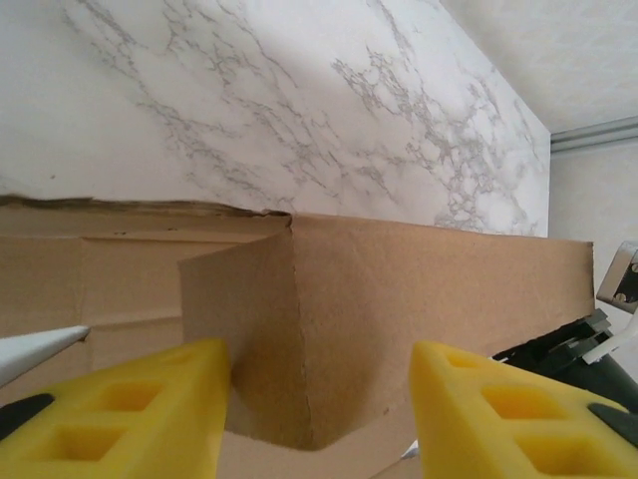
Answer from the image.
Guess how far point (211, 443) is from the lens.
approx. 82 millimetres
How far from the camera would you say point (21, 395) is?
approx. 179 millimetres
Given point (226, 107) and point (571, 173), return the one farther from the camera.
point (571, 173)
